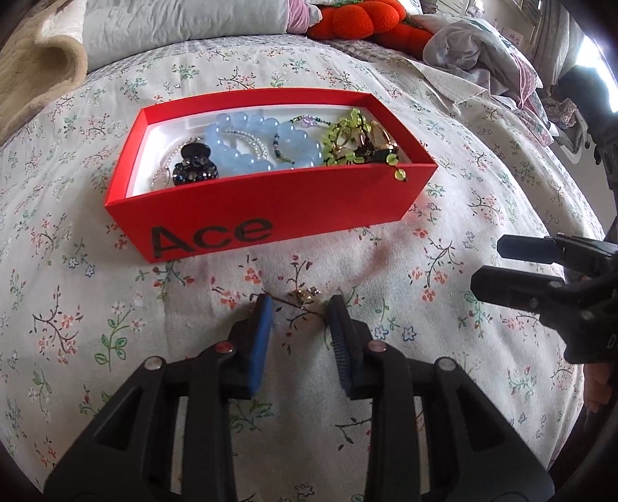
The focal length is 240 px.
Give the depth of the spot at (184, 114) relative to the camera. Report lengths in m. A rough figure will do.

0.13 meters

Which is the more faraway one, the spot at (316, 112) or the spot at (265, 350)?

the spot at (316, 112)

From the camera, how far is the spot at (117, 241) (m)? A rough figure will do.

0.13 meters

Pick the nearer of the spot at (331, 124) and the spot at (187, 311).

the spot at (187, 311)

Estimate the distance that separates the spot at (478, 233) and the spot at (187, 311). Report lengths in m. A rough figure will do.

0.23 meters

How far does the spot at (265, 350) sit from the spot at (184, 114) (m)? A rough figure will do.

0.16 meters

